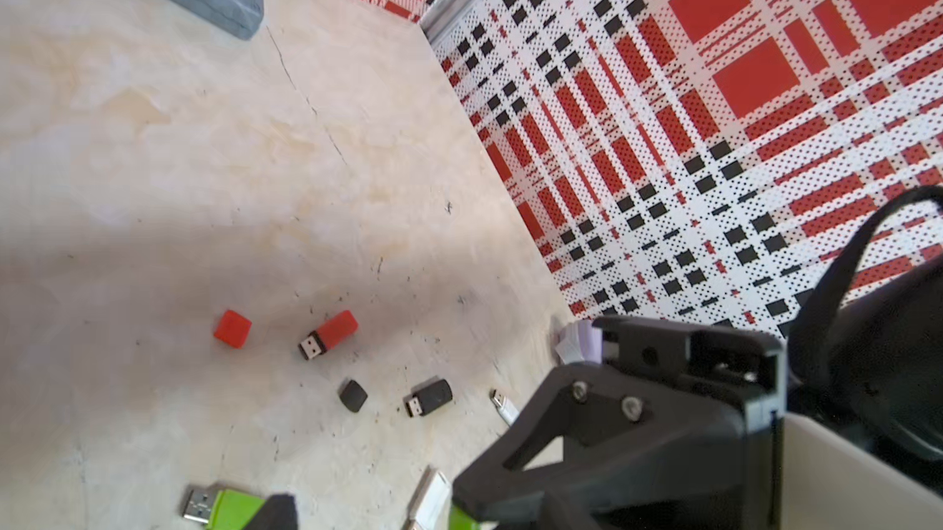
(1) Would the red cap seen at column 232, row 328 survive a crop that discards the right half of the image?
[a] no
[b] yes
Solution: b
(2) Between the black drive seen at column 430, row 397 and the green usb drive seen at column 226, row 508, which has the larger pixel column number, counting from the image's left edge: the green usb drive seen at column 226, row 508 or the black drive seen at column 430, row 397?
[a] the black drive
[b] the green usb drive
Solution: a
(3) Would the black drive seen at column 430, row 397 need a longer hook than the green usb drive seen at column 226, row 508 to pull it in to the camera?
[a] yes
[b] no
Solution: a
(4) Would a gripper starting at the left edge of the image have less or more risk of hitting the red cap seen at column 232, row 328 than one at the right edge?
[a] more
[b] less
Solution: a
